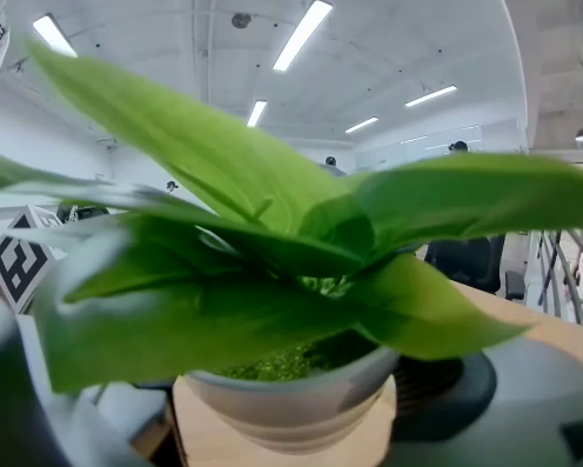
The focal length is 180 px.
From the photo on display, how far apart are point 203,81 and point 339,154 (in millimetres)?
4400

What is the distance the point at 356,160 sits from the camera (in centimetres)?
545.2

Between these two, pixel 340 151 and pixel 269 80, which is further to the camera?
pixel 340 151

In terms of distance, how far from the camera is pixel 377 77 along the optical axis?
2947 mm

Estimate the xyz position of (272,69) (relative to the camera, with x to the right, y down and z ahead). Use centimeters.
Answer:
(-36.4, -321.7, 266.2)

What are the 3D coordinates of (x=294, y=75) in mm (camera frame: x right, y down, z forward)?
(85, -3319, 2928)

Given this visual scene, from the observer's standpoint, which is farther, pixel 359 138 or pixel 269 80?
pixel 359 138

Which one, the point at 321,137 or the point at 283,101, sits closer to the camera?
the point at 283,101

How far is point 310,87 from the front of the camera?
3.414 metres

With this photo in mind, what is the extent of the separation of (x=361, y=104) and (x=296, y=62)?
2707mm

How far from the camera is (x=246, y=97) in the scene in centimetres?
345.0

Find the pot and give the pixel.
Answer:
(292, 398)

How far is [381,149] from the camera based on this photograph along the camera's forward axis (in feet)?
15.458

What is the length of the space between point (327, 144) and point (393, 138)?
2.042 metres

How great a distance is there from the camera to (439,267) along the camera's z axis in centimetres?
87.1

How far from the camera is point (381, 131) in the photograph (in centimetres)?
462.2

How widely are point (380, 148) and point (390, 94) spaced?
5.274 ft

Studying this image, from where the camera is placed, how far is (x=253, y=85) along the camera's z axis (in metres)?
3.065
